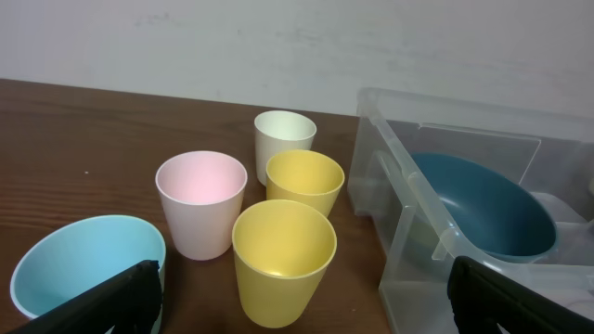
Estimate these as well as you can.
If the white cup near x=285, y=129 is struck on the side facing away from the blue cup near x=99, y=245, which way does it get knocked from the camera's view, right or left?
Left

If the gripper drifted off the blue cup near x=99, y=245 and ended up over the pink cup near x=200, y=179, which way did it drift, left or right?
Right

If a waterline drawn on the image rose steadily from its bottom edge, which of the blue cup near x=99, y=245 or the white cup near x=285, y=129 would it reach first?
The blue cup

